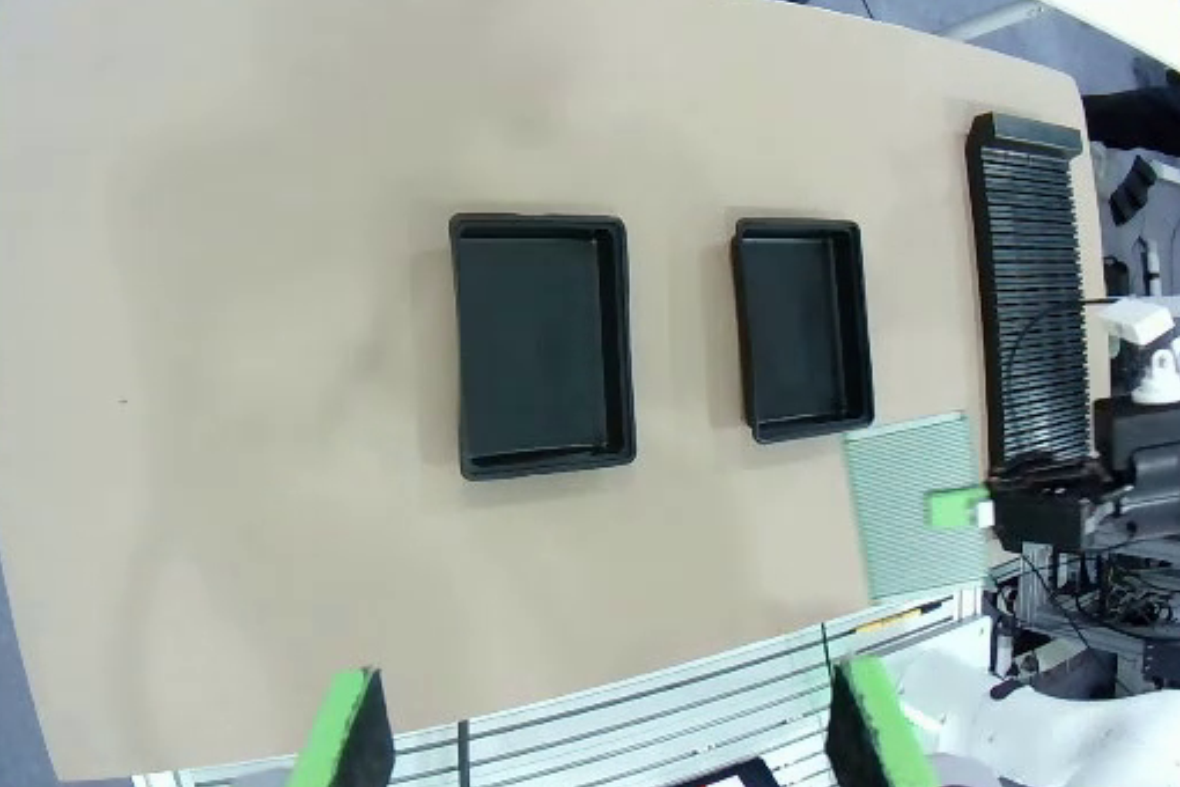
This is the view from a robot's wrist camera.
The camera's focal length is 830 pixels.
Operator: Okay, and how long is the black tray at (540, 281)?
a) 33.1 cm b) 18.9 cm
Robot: b)
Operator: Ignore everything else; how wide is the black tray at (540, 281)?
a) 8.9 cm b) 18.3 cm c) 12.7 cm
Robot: c)
